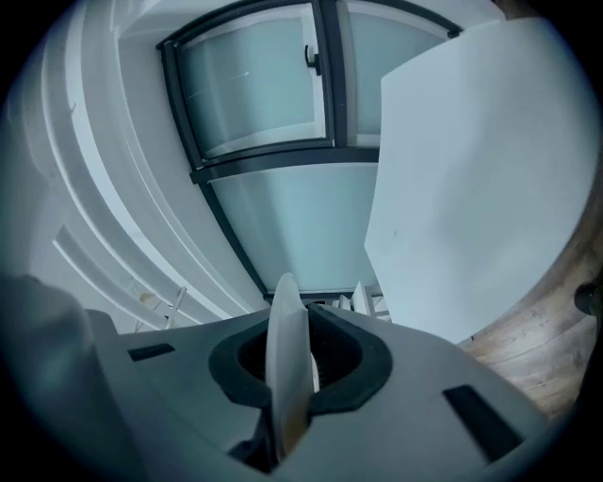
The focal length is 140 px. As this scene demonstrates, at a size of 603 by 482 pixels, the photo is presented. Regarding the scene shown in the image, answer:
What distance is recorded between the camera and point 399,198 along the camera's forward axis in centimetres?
43.4

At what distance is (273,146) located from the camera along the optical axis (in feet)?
2.21

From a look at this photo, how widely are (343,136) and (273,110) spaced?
15.22 inches

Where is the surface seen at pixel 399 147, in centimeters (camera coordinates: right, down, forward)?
(32.1, -30.3, 37.3)

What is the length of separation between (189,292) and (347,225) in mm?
1340

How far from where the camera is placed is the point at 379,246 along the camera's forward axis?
0.62m

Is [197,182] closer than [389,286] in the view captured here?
No

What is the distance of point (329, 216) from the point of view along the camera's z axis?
100.9 centimetres

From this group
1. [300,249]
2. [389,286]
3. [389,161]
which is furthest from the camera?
[300,249]

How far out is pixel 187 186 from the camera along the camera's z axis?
71.4cm

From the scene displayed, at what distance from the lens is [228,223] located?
109.4cm

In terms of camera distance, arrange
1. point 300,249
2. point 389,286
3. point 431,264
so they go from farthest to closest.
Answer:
point 300,249 > point 389,286 > point 431,264

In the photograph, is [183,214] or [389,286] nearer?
[389,286]

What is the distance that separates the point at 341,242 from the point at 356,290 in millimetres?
415

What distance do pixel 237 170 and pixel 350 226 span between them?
864 mm

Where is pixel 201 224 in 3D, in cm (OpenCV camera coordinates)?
(-68.5, -9.2, 84.2)

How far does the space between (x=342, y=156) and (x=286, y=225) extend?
624 millimetres

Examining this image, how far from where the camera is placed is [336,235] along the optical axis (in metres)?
1.14

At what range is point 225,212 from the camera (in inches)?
40.24

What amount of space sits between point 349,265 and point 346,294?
1.850 ft

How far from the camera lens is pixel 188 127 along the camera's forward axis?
0.54 meters

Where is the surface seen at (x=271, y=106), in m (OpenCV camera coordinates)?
(-0.158, -0.677, 0.569)
